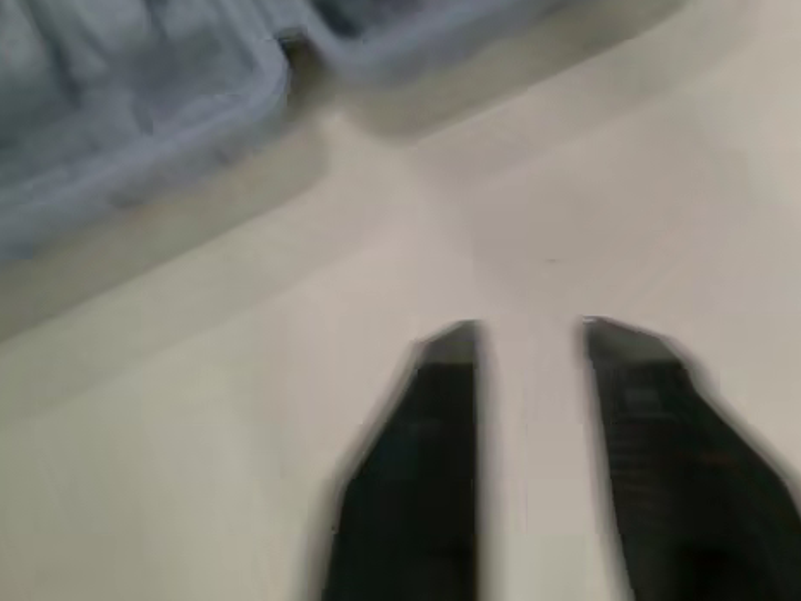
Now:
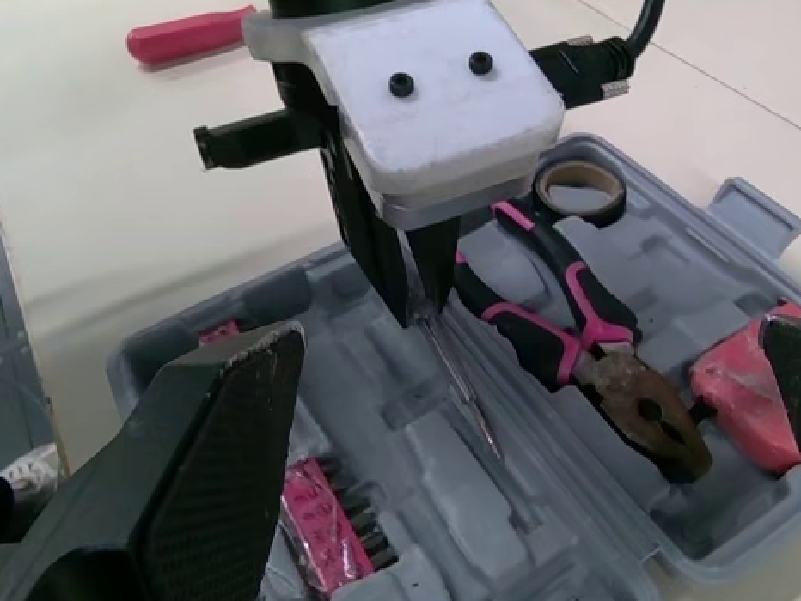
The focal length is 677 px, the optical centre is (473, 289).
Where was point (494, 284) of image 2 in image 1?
out of view
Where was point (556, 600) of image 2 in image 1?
[171, 67]
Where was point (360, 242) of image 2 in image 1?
out of view
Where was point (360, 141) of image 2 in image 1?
out of view
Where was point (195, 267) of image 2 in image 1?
out of view
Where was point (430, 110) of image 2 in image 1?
out of view
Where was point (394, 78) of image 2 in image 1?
out of view
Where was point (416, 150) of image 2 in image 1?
out of view
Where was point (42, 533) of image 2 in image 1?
on the gripper
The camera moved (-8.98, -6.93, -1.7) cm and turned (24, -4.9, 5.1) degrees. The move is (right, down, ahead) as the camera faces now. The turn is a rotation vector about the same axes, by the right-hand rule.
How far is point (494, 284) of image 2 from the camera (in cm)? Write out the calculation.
Same point in image 1: out of view, so can't triangulate
Depth ≈ 29.3 cm
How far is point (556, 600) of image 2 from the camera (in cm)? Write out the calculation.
Same point in image 1: (171, 67)
Lens distortion: small
Corrected for the turn = (171, 67) rotated by (-24, 4.9, -5.1) degrees = (243, 384)
Parallax in x = 243 − 556 = -313 px
Pixels from centre = 243 − 473 = -230 px
Depth = (focal length × move right − pixels from centre × move ahead) / parallax = (677 × (-8.98) − (-230) × (-1.7)) / (-313) = (-6079.46 − 391) / (-313) = -6470.46 / (-313) = 20.7 cm
